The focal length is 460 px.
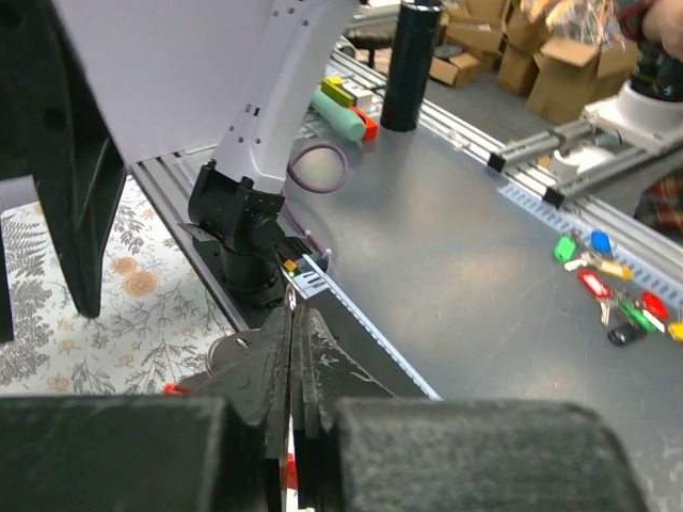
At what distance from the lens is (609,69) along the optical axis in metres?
2.630

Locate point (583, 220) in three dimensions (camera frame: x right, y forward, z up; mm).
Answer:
(354, 703, 52)

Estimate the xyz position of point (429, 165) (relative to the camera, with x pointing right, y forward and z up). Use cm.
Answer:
(14.3, 77.3, 14.9)

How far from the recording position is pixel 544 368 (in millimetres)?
498

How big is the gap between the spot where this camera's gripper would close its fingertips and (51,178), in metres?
0.102

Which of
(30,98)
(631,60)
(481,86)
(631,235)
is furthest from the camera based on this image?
(481,86)

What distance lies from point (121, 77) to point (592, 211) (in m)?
0.718

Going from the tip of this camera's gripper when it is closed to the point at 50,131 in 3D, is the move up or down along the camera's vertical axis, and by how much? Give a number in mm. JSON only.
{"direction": "up", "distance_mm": 63}

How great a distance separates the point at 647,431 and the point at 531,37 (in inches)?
120.69

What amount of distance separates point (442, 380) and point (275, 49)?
0.357 meters

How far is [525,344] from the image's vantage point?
0.521 meters

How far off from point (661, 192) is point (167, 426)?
3.440ft

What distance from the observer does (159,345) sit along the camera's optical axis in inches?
18.49

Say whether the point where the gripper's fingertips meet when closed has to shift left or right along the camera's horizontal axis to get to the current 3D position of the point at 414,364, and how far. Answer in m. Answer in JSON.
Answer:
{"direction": "right", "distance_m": 0.090}

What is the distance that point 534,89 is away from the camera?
2853 mm

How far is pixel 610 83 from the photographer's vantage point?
107.17 inches

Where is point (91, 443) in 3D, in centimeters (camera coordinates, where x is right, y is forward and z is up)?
(-1.7, 3.0, -1.3)

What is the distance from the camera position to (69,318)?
0.481 meters

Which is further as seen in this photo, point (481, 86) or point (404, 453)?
point (481, 86)

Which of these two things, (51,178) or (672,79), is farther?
(672,79)

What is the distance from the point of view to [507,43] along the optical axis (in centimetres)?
310.9

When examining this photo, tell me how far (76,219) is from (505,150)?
0.734 meters

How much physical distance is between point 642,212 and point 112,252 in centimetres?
87.5

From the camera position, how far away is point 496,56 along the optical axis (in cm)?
325.1

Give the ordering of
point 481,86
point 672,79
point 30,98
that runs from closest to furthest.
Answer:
point 30,98 → point 672,79 → point 481,86

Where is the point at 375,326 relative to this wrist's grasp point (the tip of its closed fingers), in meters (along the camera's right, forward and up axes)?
(0.051, 0.368, -0.059)

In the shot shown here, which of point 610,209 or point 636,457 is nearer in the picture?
point 636,457
